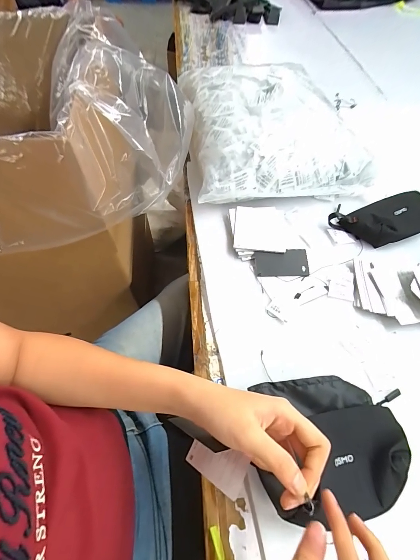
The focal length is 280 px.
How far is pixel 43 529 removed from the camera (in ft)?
0.696

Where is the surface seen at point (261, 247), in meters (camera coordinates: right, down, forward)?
(0.091, -0.057, 0.506)

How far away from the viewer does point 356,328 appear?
43.9cm

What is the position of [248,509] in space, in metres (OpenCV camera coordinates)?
(0.044, 0.260, 0.322)

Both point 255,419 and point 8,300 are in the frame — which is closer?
point 255,419

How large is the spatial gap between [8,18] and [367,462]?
103.7 centimetres

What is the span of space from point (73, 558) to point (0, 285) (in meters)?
0.382

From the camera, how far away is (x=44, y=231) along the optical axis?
47.5 centimetres

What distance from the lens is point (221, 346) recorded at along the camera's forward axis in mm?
418

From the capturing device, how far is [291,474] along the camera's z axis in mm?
217

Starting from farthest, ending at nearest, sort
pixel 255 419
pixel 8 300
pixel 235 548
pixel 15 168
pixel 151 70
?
1. pixel 151 70
2. pixel 8 300
3. pixel 15 168
4. pixel 235 548
5. pixel 255 419

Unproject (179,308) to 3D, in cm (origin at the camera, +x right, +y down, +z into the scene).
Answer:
(-5.9, 5.5, 54.8)

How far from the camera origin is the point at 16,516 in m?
0.189

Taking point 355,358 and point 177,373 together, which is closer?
point 177,373

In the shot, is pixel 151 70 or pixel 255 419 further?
pixel 151 70

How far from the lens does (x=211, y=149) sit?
577 millimetres

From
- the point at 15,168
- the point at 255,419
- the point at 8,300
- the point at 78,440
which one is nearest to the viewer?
the point at 255,419

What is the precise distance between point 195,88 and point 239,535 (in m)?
0.879

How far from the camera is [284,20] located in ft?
4.222

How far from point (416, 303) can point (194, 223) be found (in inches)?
15.69

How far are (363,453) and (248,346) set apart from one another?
0.596ft

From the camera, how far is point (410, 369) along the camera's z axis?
0.407 m

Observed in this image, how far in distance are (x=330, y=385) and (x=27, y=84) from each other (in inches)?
33.87
